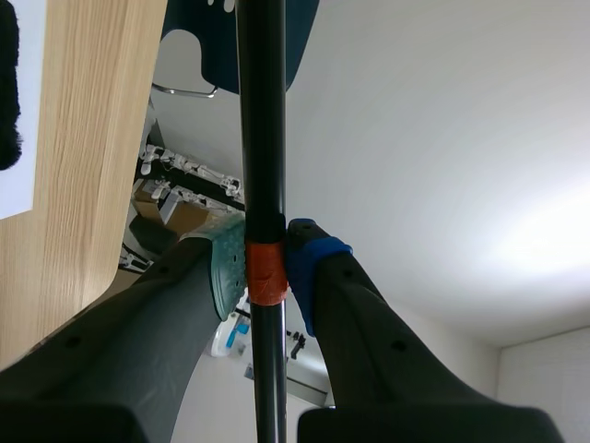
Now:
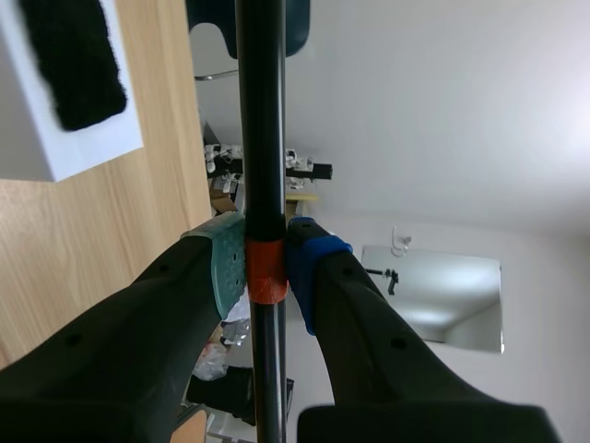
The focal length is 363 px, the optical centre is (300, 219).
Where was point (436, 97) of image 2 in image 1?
[390, 178]
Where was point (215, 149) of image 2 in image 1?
[157, 151]
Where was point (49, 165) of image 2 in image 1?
out of view
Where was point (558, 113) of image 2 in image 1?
[488, 228]
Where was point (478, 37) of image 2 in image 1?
[443, 141]
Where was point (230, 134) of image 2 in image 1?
[178, 142]
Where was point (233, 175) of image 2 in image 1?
[167, 183]
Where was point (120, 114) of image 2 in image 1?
[8, 169]
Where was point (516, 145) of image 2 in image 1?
[446, 243]
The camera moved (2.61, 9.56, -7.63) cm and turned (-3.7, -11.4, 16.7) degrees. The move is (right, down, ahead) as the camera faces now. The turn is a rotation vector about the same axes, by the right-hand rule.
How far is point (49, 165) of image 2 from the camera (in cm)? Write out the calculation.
Match in image 1: out of view, so can't triangulate
Depth ~ 26.4 cm
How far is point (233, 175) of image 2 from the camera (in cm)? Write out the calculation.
Match in image 1: (167, 183)
Lens distortion: small
Corrected for the turn = (167, 183) rotated by (3.7, 11.4, -16.7) degrees = (235, 190)
Parallax in y = 190 - 175 = 15 px
Pixels from centre = 190 - 219 = -29 px
Depth = (focal length * move down - pixels from centre * move ahead) / parallax = (363 * 9.56 - (-29) * (-7.63)) / 15 = (3470.28 - 221.27) / 15 = 3249.01 / 15 = 216.6 cm
